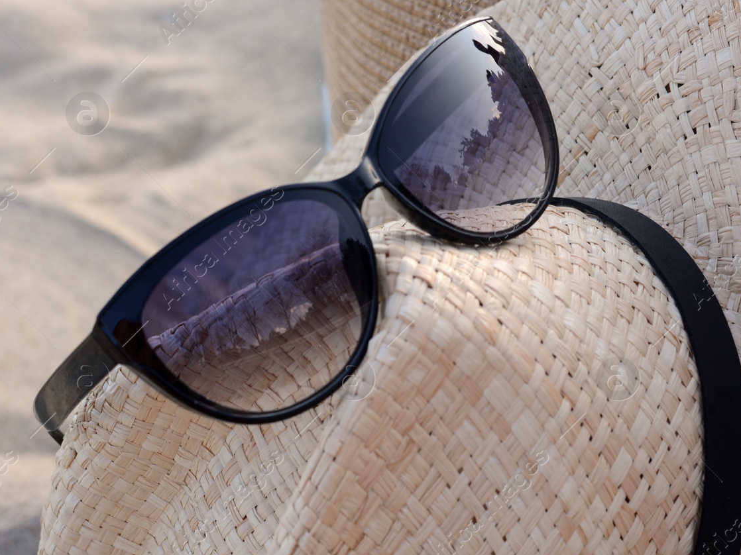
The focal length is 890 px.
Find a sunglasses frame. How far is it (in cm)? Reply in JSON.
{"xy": [340, 199], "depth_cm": 22.4}
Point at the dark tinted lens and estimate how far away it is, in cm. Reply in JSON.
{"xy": [264, 304], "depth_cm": 21.7}
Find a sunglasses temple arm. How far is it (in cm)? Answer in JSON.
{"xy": [72, 383], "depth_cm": 22.7}
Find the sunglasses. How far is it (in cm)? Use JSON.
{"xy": [314, 246], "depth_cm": 21.8}
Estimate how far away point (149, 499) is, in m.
0.252
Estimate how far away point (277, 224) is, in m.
0.218
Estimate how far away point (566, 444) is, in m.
0.208
